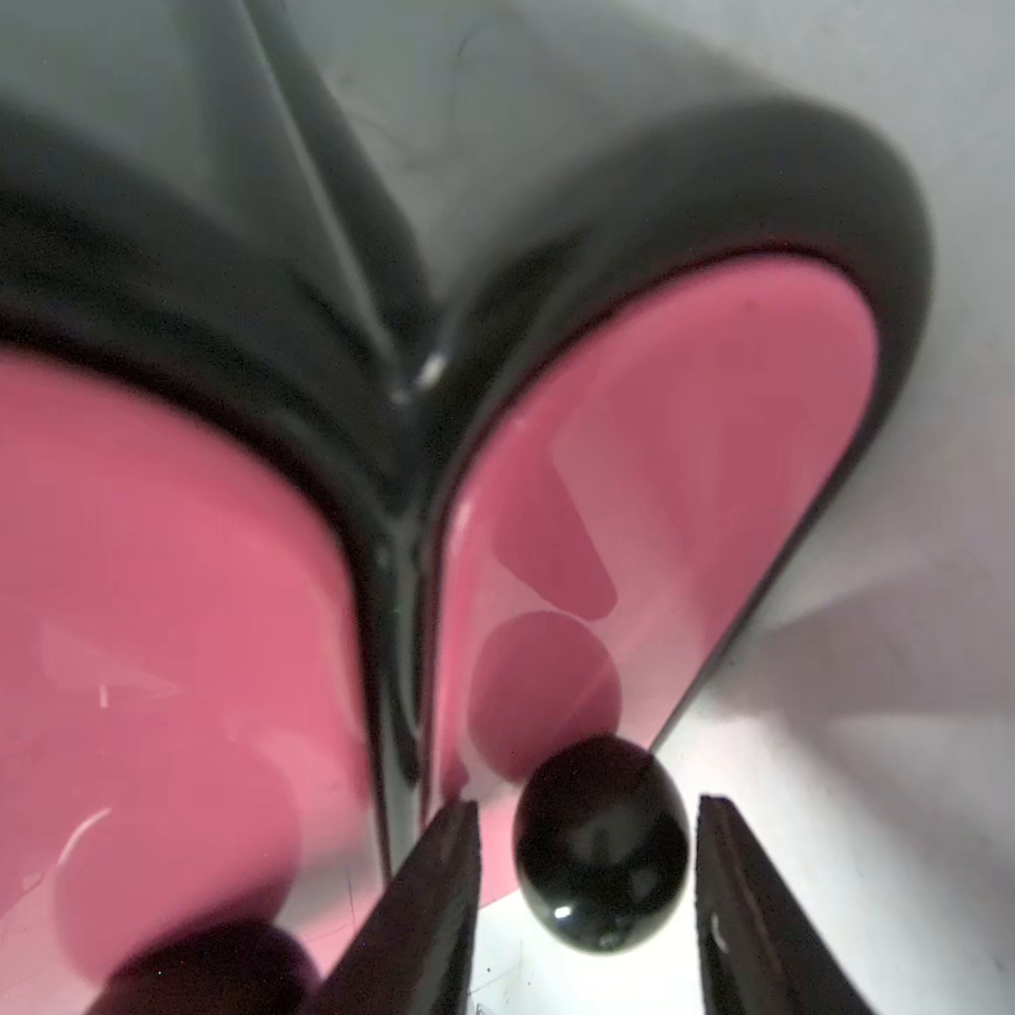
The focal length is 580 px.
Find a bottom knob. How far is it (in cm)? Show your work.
Location: (599, 864)
Opposite edges: (515, 858), (688, 832)
Apparent size = sqrt((688 - 515)^2 + (858 - 832)^2) = 175 px
Actual size: about 2.8 cm
Depth = focal length * actual size / apparent size = 580 * 2.8 / 175 = 9.3 cm
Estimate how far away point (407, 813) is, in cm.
9.5
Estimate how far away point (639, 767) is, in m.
0.096
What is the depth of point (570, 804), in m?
0.092
